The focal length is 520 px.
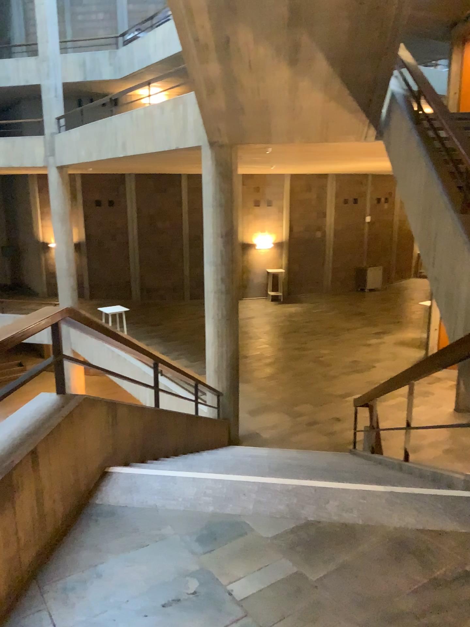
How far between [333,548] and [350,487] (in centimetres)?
51

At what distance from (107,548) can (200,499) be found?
0.52 m

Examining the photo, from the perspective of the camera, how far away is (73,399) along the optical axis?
2.55 metres

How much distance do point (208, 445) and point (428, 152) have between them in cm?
323

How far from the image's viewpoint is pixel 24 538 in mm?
1987

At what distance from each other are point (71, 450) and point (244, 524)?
0.87 meters

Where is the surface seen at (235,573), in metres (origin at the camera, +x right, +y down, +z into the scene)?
(0.00, 1.06, 2.07)

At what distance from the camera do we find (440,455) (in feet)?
10.9

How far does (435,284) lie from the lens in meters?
4.37

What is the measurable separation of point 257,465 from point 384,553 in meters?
1.58

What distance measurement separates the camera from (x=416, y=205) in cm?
431

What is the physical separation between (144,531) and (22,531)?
560 mm

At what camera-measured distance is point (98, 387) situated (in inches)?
126

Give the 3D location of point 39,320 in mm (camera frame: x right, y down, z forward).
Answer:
(-894, 65, 2383)

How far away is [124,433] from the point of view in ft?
10.4

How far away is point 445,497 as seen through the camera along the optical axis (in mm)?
2596

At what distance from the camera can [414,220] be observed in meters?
4.33

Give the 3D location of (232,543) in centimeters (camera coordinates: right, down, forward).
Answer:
(-1, 103, 225)
